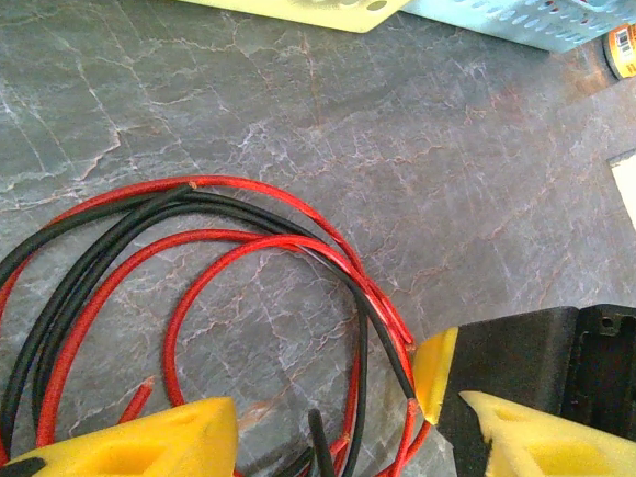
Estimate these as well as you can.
Is the separation between the blue basket near (556,22) and the tool tip below 100 millimetres? Yes or no? No
